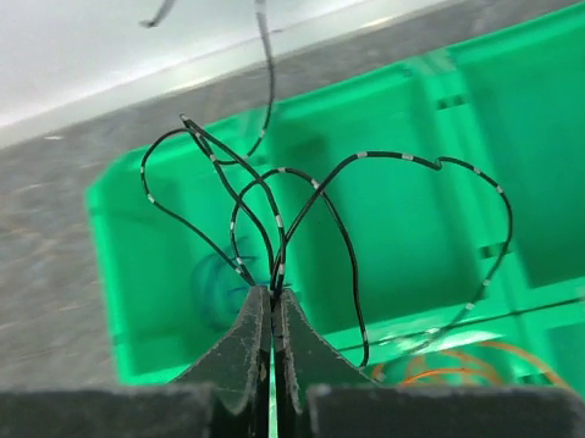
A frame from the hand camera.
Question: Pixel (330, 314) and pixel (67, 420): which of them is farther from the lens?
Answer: Pixel (330, 314).

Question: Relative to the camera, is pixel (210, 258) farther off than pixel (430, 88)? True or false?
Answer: True.

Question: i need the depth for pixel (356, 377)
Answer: Approximately 82 millimeters.

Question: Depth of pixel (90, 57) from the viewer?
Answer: Approximately 390 millimeters.

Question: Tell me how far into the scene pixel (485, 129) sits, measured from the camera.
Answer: Approximately 346 millimeters.

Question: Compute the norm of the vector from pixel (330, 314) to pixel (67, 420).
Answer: Approximately 316 millimeters.

